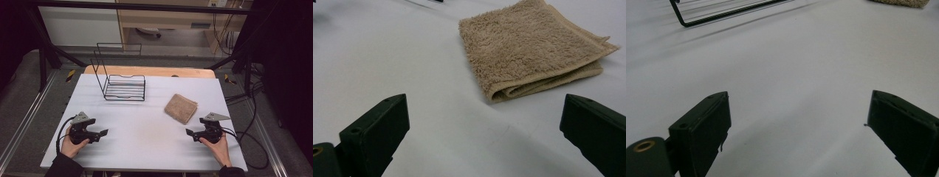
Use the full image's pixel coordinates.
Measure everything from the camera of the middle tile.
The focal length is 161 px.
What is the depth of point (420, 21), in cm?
27.3
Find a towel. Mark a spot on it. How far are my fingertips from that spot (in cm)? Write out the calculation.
Where the fingertips would meet: at (481, 97), depth: about 11.2 cm
Towel: at (530, 47), depth: about 17.1 cm
Ahead = object depth - fingertip depth = 17.1 - 11.2 = 5.9 cm
Right of the fingertips: about 5.7 cm
Down from the fingertips: about -5.0 cm
Distance = sqrt(ahead^2 + right^2 + down^2) = sqrt(5.9^2 + 5.7^2 + (-5.0)^2) = 9.6 cm
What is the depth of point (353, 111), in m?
0.18
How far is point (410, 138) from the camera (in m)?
0.15
